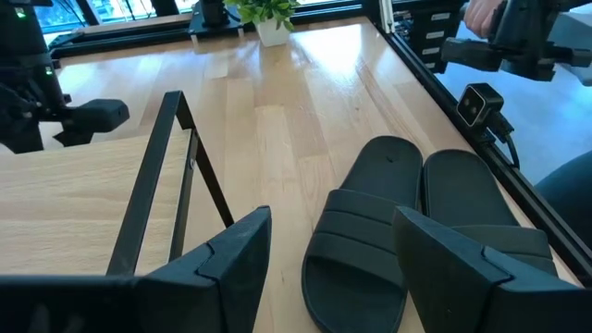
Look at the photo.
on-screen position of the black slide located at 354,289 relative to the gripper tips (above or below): below
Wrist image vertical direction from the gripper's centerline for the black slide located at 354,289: down
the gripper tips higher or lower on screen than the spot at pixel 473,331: higher
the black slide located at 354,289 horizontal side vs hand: right
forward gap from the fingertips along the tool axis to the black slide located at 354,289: 0.111 metres
